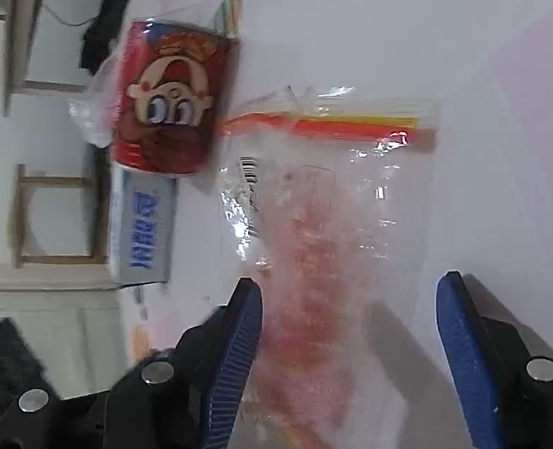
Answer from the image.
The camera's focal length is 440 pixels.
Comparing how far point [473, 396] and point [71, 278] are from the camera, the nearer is point [473, 396].
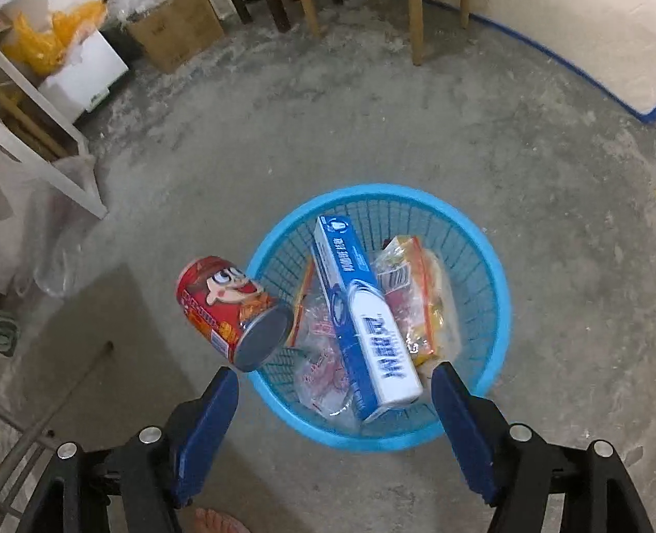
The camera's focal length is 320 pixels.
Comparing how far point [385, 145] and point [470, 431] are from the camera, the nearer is point [470, 431].
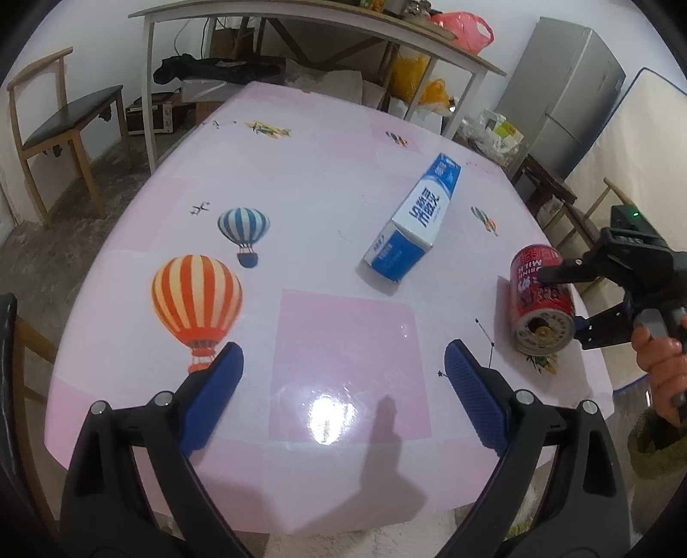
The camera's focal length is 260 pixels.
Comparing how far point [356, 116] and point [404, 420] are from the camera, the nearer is point [404, 420].
